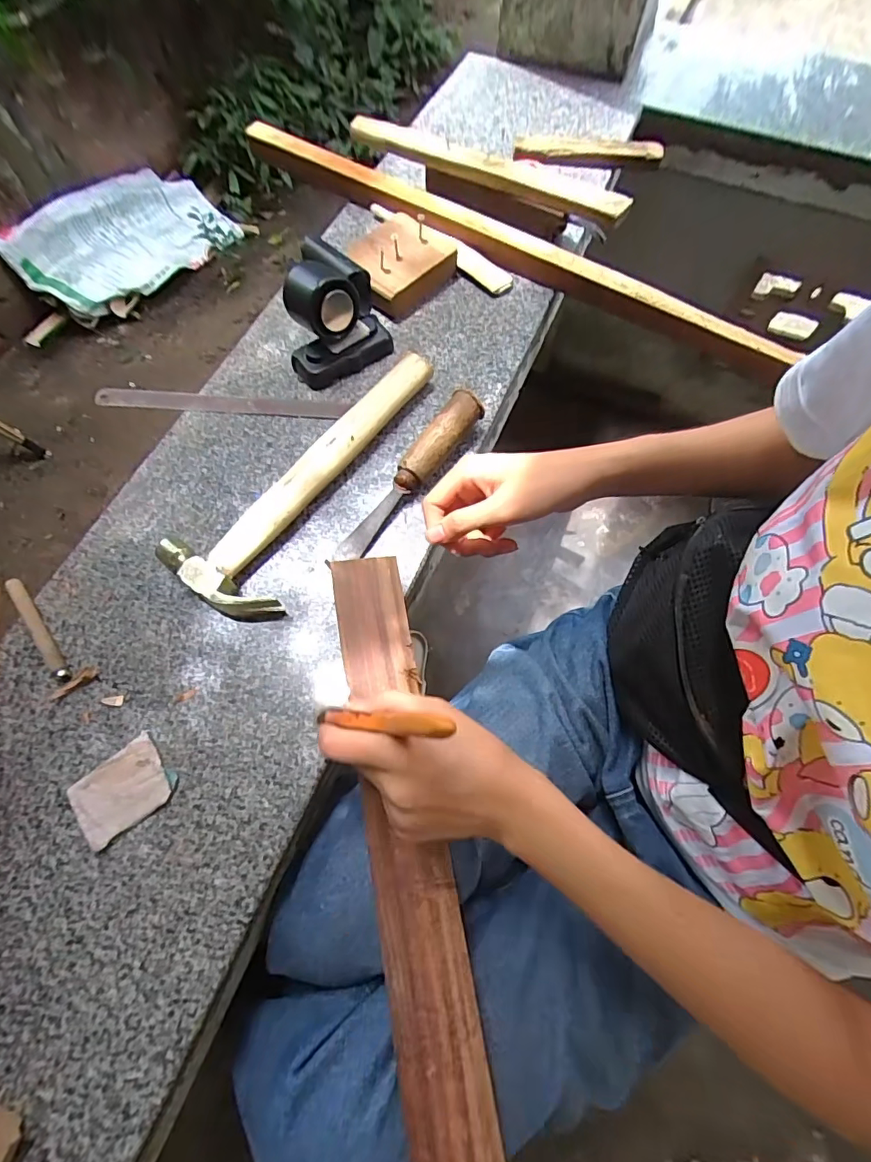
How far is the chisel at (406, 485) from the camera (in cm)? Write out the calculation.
Opposite edges: (475, 395), (341, 561)
Physical size ≈ 20.4 cm
Size in pixels = √((475 − 341)² + (561 − 395)²) = 213 px
Focal length ≈ 490 px
Distance from the camera = focal length × physical size ÷ size in pixels = 490 × 20.4 ÷ 213 = 46.9 cm
